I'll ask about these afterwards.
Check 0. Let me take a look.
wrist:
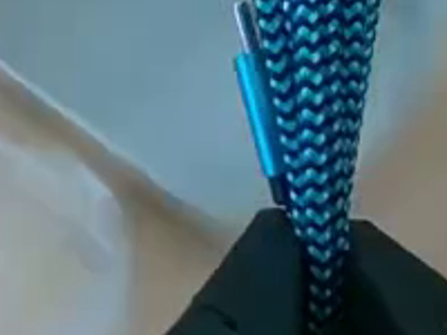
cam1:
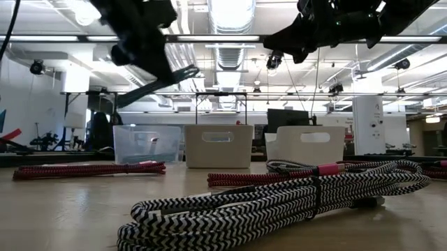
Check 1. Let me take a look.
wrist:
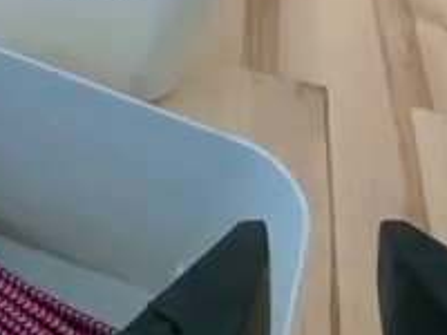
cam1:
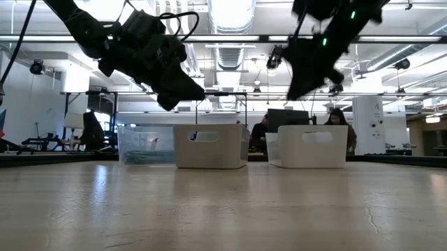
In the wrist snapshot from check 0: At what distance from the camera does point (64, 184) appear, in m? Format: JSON {"estimate_m": 0.30}
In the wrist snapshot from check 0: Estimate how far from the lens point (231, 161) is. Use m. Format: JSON {"estimate_m": 0.30}
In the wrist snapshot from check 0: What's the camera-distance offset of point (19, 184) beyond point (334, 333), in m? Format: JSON {"estimate_m": 0.21}
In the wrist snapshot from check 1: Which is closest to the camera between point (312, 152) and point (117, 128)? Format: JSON {"estimate": "point (117, 128)"}
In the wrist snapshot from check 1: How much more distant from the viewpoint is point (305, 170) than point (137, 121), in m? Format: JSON {"estimate_m": 0.12}
